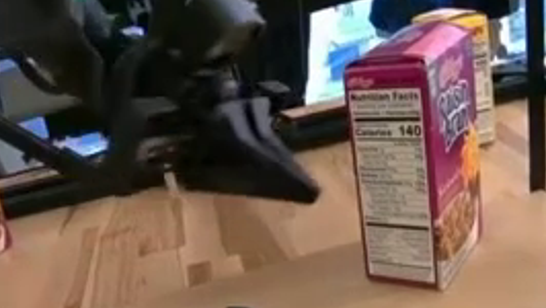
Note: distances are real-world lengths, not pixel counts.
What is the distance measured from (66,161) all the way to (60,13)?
36.5 cm

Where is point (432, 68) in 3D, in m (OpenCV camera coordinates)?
(0.074, -0.040, 0.344)

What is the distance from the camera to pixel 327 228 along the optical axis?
56.6 centimetres

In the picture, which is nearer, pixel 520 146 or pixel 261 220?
pixel 261 220

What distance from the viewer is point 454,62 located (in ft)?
1.199

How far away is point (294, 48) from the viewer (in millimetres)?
1182

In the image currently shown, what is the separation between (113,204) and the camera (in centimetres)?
71.8

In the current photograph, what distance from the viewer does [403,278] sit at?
381 mm

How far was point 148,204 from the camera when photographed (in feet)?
2.287

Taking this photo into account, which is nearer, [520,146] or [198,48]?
[198,48]

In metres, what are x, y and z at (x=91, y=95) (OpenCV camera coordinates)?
(-0.120, -0.039, 0.431)

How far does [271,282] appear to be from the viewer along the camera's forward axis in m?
0.406

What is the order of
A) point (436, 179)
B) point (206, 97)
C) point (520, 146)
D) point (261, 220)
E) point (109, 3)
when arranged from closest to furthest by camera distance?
point (436, 179) < point (206, 97) < point (109, 3) < point (261, 220) < point (520, 146)

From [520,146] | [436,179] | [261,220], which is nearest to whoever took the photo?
[436,179]

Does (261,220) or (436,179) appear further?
(261,220)

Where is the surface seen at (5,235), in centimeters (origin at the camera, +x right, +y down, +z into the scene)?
(-27.8, 8.3, 65.5)

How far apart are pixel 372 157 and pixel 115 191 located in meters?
0.436

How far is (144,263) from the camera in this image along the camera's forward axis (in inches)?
22.08

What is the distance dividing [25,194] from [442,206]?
553 mm

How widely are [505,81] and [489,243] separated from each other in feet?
1.454

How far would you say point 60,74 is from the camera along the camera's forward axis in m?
0.418

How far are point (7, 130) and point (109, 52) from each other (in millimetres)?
326

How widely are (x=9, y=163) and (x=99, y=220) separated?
22.3 cm
